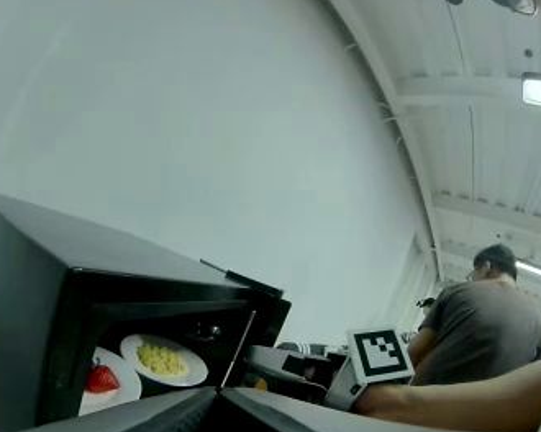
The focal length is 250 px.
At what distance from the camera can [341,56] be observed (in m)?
1.643

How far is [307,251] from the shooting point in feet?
5.117

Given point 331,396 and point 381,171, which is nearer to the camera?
point 331,396

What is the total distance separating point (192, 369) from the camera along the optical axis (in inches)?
13.60

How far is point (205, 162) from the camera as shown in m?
0.983

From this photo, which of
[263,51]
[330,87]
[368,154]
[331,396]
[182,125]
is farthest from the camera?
[368,154]

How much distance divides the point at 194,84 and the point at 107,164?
46.4 cm

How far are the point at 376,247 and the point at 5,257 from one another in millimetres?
2596

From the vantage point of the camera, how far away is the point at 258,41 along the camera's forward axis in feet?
3.685

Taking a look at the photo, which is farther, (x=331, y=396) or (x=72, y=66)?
(x=72, y=66)

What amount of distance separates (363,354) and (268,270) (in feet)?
3.606

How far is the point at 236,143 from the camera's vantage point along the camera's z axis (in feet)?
3.570

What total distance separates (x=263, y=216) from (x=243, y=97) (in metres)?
0.563

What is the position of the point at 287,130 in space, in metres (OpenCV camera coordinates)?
(0.096, -0.446, 1.313)

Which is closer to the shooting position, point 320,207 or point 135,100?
point 135,100

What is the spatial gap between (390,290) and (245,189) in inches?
108.50

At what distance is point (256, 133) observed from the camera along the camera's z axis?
3.813 feet

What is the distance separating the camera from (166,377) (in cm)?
28.3

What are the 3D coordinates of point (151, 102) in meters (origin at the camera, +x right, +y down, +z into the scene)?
(-0.397, -0.421, 0.798)

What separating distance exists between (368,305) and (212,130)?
240.8 centimetres

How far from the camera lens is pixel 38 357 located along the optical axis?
3.17 inches

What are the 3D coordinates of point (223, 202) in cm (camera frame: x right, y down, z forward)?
(-19.9, -6.3, 106.6)

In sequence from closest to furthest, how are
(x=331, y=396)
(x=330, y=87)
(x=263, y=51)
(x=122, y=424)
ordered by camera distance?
(x=122, y=424) → (x=331, y=396) → (x=263, y=51) → (x=330, y=87)
